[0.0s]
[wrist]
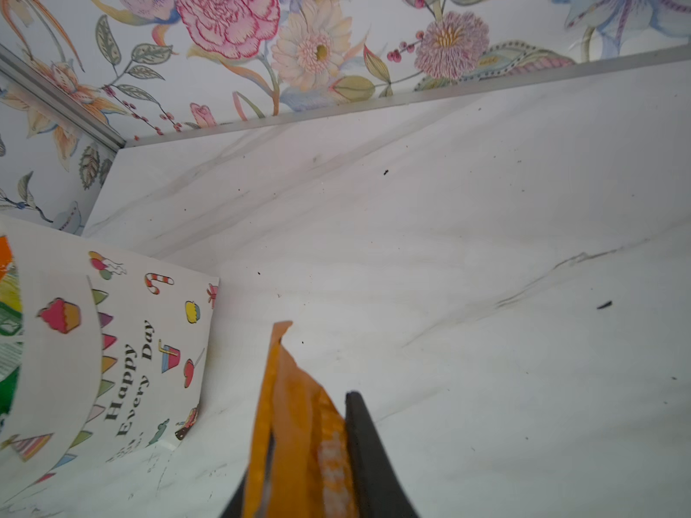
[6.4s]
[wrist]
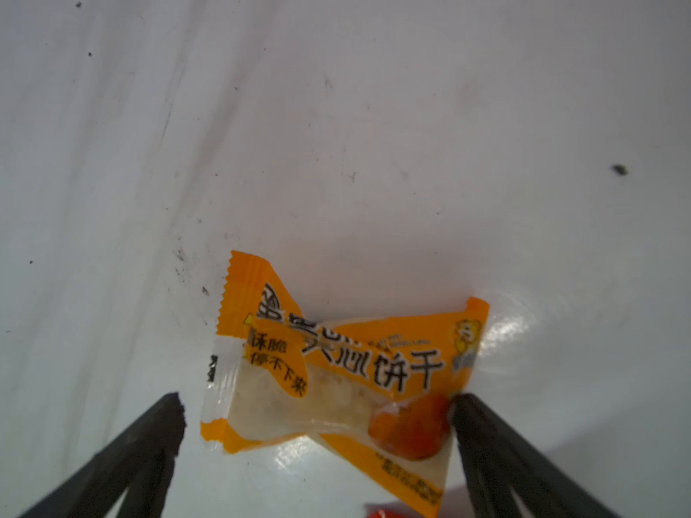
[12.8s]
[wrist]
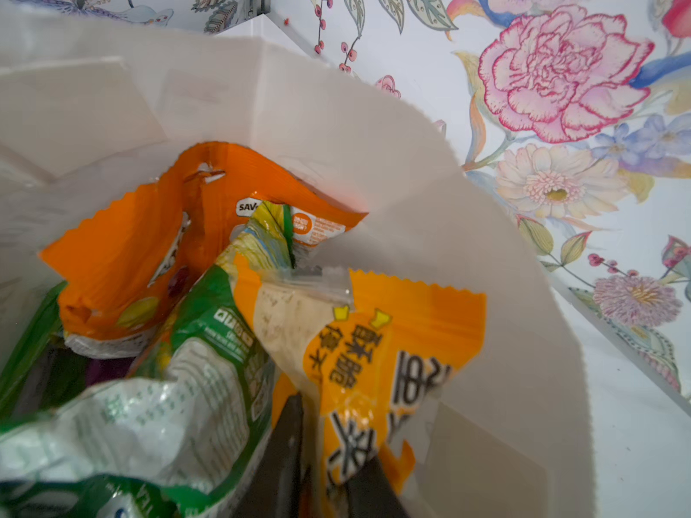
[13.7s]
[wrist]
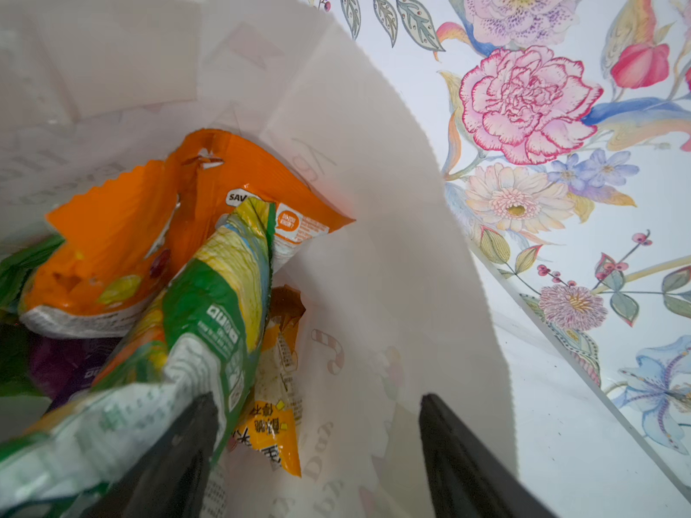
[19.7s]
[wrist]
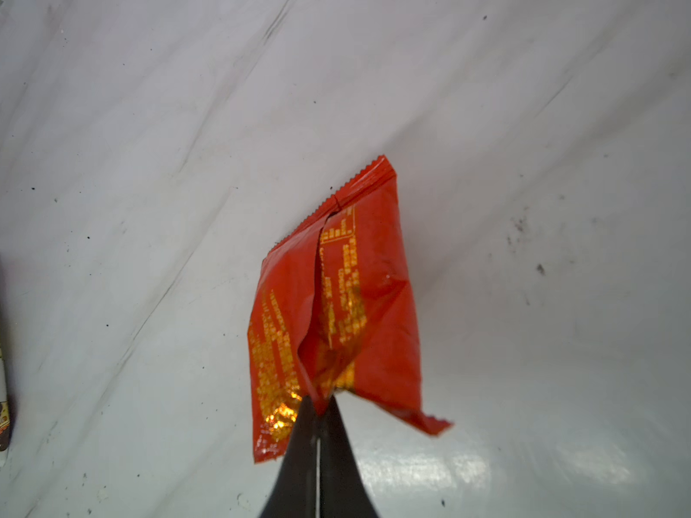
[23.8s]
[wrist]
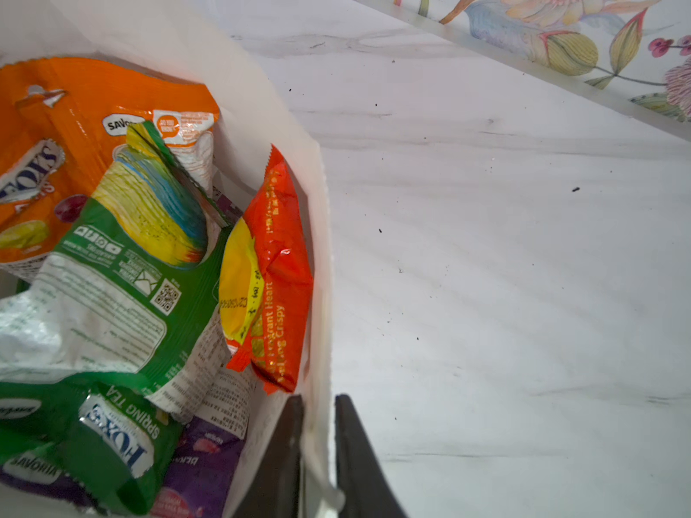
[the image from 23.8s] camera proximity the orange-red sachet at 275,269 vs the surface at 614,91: the orange-red sachet at 275,269
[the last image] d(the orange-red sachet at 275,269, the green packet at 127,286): 6 cm
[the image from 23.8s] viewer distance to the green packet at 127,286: 11 cm
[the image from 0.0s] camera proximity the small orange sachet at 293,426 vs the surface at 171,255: the small orange sachet at 293,426
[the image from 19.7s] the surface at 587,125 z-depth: 13 cm
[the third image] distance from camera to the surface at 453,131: 44 cm
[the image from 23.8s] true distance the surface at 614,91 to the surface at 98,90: 53 cm
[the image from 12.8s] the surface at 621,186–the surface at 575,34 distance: 17 cm
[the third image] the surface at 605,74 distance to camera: 32 cm
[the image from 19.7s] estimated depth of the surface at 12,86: 28 cm
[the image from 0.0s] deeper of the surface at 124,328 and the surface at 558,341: the surface at 558,341
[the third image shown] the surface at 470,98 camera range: 40 cm
